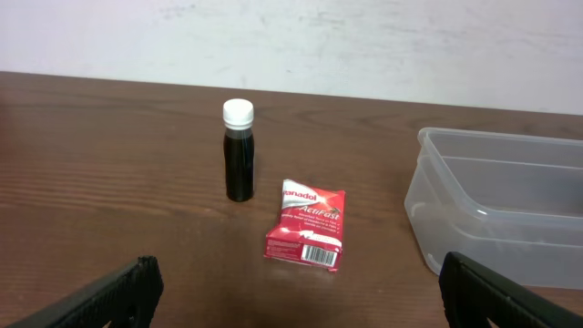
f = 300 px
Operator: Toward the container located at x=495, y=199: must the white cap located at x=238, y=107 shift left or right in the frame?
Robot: right
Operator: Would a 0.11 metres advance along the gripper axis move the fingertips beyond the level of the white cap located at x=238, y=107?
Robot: No
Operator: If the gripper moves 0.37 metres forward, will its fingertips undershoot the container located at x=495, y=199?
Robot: No
